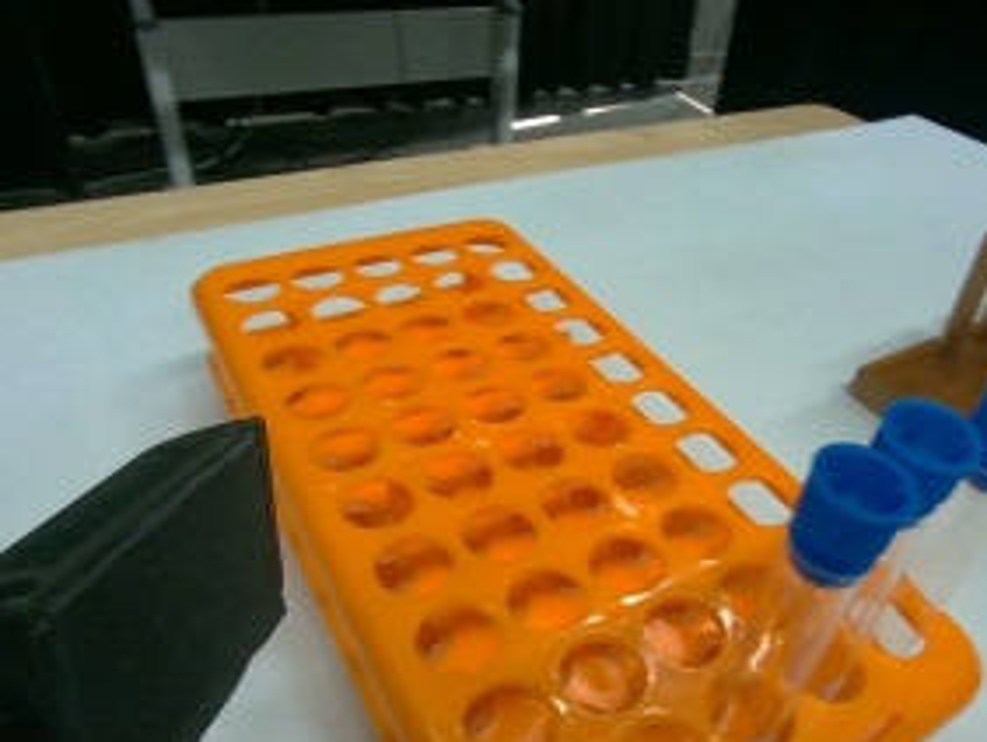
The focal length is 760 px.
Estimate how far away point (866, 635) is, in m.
0.168
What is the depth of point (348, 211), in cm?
41.2
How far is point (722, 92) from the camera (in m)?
1.590
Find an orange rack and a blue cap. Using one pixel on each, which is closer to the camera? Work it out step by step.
Orange rack: at (533, 509), depth ≈ 19.5 cm
Blue cap: at (859, 498), depth ≈ 11.9 cm
Comparison: 11.9 < 19.5
Closer: blue cap
